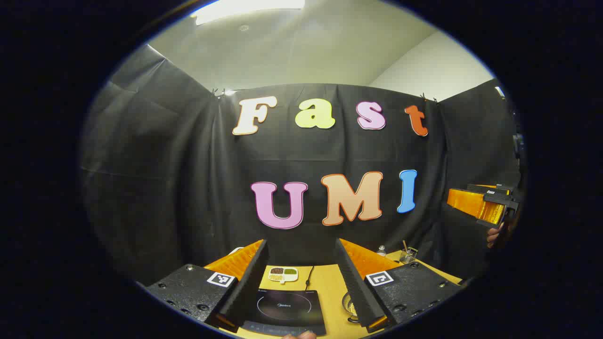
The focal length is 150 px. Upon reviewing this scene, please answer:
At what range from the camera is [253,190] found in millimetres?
765

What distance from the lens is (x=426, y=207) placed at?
0.710 m

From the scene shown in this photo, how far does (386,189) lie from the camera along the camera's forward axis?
731mm

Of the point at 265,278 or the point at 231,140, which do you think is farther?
the point at 231,140

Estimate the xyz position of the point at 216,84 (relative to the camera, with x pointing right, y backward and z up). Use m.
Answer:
(-0.893, -1.143, 1.027)

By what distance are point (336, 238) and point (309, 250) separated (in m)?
0.170

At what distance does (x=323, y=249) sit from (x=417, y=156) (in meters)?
0.848

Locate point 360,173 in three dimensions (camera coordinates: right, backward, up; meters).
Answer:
(0.307, -0.742, -0.014)

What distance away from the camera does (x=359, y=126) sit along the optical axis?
767 mm

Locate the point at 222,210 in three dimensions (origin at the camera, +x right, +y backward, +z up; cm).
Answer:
(-45.8, -75.5, -25.9)

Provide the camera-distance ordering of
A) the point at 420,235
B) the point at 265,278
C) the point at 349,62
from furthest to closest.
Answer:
the point at 349,62 > the point at 420,235 > the point at 265,278

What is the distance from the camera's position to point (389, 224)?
72.3 cm

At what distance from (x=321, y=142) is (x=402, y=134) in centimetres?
51.4

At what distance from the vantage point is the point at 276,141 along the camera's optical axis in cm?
78.8

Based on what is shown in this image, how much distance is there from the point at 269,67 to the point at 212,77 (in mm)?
659

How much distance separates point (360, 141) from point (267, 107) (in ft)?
1.933

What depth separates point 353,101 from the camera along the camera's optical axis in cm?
79.0

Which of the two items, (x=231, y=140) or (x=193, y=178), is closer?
(x=193, y=178)

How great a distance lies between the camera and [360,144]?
75.6 centimetres

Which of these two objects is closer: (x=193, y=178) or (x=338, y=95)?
(x=193, y=178)

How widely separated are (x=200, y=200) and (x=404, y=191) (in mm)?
1156

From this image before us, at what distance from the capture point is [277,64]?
1.248 metres

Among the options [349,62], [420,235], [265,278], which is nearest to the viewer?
[265,278]
